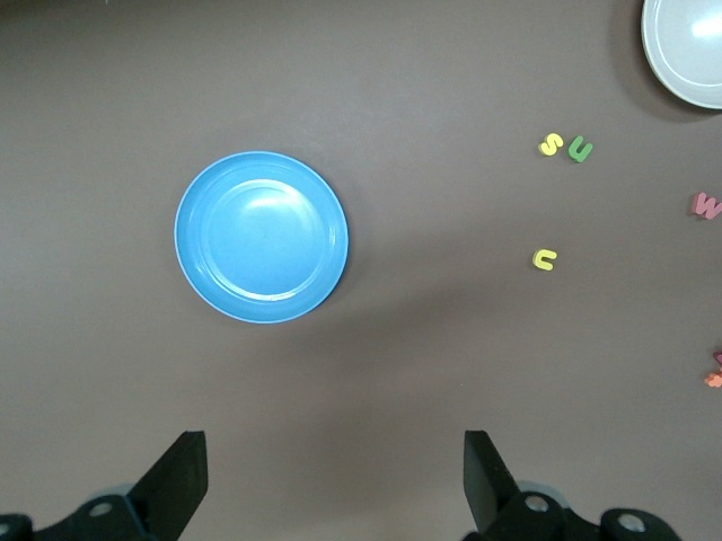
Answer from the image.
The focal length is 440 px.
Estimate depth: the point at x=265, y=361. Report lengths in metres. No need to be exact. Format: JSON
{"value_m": 0.55}
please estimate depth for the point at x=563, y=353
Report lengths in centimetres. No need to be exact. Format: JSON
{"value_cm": 55}
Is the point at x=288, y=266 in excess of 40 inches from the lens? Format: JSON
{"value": false}
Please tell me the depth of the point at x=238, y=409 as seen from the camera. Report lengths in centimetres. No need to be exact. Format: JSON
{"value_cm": 57}
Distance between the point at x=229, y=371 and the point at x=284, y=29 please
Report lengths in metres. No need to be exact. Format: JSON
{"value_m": 0.41}
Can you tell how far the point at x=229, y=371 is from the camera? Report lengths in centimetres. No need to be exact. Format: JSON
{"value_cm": 55}
